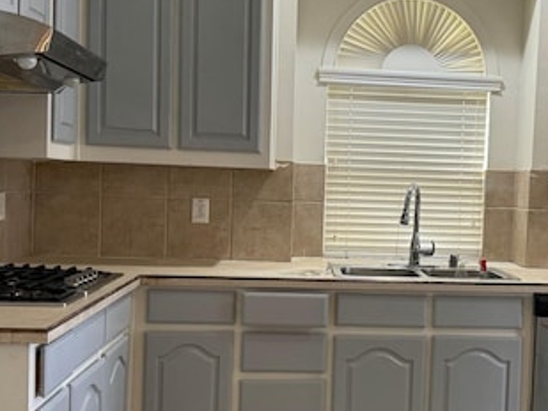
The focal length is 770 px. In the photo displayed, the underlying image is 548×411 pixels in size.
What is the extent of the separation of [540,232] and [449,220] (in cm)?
49

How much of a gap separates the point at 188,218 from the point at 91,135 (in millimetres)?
615

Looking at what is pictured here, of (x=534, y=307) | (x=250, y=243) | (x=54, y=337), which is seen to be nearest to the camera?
(x=54, y=337)

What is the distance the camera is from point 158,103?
3471mm

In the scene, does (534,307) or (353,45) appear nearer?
(534,307)

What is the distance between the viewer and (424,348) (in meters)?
3.23

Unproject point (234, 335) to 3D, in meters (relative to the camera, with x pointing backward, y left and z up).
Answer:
(-3.25, 0.16, -0.55)

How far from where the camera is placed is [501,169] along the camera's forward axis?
3938 millimetres

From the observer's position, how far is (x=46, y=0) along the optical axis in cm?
307

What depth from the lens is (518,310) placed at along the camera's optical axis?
3.21 meters

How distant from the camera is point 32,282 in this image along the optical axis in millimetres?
2637

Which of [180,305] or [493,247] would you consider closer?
[180,305]

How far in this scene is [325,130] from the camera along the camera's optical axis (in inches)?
156

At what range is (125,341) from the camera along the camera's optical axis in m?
3.13

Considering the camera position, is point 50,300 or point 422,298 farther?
point 422,298

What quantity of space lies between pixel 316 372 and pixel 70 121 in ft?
4.86

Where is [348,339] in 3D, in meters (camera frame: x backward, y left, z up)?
(-3.24, -0.32, -0.57)

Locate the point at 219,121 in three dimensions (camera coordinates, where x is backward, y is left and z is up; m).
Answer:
(-3.46, 0.23, 0.37)

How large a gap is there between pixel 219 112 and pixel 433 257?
53.9 inches

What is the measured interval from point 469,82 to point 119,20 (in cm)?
173

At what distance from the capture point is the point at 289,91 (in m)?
3.75

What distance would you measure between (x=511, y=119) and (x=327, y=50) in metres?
1.03

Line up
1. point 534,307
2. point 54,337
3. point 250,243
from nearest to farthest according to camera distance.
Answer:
1. point 54,337
2. point 534,307
3. point 250,243
